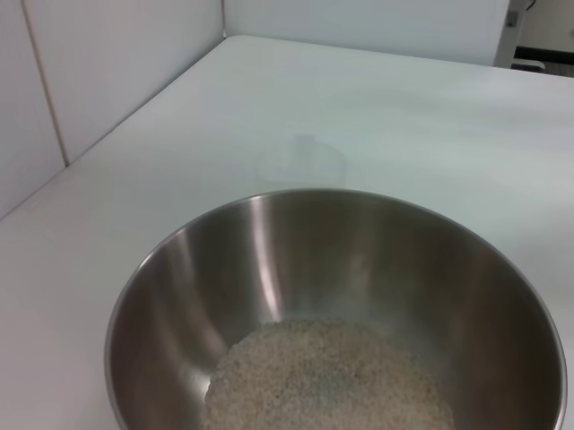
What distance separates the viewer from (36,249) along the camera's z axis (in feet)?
1.482

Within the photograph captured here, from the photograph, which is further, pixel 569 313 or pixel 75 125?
pixel 75 125

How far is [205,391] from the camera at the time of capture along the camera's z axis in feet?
1.105

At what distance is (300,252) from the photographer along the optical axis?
0.373 meters

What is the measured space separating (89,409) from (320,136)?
36.3 centimetres

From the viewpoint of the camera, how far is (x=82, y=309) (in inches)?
15.74

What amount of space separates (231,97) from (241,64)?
0.096 meters

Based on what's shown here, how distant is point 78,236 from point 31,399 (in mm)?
156

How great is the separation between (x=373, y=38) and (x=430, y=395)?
1.838 feet

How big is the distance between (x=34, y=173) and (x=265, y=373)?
302 mm

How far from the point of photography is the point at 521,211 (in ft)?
1.581

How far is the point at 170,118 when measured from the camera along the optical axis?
624mm

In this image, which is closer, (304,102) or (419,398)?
(419,398)

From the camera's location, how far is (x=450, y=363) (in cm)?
34.0

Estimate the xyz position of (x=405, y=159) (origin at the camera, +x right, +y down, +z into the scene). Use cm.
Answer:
(12.5, -5.8, 55.0)

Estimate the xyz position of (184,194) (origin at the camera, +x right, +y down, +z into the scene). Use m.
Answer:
(-0.090, -0.021, 0.507)

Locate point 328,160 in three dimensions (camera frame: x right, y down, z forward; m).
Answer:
(0.048, -0.057, 0.550)

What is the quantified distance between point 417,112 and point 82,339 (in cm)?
43.5

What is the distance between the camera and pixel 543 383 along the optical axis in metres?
0.273

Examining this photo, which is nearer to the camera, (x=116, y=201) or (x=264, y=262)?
(x=264, y=262)

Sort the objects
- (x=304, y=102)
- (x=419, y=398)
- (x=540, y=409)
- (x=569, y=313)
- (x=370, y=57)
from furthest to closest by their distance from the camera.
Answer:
(x=370, y=57), (x=304, y=102), (x=569, y=313), (x=419, y=398), (x=540, y=409)

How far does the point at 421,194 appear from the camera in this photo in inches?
19.81

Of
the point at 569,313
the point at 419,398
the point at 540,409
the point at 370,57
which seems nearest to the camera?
the point at 540,409
